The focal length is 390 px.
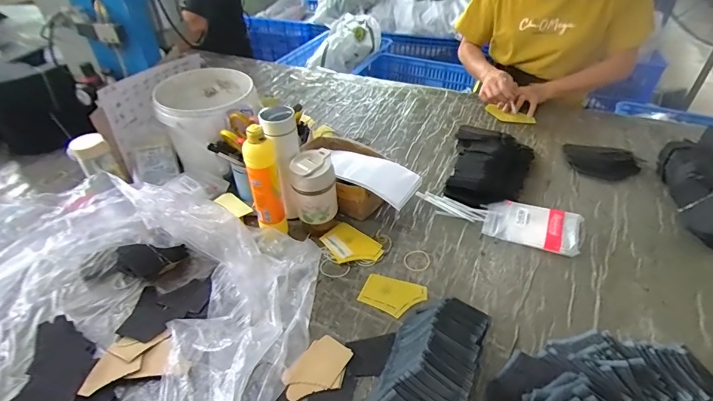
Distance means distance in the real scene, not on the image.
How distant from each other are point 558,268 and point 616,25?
0.75m

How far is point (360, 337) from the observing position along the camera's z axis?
1.998 ft

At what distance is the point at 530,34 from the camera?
1099 millimetres

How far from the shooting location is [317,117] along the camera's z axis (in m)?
1.12

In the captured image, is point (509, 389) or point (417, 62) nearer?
point (509, 389)

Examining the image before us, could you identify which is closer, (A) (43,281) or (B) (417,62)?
(A) (43,281)

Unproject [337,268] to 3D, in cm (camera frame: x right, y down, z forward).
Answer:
(-3.4, 12.3, 71.7)

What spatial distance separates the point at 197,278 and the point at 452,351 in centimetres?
44.5

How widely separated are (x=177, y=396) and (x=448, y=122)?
2.914ft

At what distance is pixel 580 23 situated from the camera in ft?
3.42

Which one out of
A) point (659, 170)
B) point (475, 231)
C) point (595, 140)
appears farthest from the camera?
point (595, 140)

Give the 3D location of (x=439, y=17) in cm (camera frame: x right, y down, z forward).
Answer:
(47.5, -105.5, 226.6)

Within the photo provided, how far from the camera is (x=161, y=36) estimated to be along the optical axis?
0.94 metres

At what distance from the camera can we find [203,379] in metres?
0.53

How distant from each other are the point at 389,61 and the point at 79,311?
1647 millimetres

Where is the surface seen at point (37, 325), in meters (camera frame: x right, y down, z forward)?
(-0.485, 0.190, 0.600)

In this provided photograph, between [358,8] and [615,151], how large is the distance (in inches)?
73.74

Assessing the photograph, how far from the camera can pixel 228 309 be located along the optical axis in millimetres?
601

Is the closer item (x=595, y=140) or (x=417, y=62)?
(x=595, y=140)

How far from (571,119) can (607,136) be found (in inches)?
4.12

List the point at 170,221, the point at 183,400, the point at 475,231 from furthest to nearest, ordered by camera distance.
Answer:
the point at 475,231 → the point at 170,221 → the point at 183,400

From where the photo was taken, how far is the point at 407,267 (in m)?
0.71

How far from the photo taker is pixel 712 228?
0.71 metres
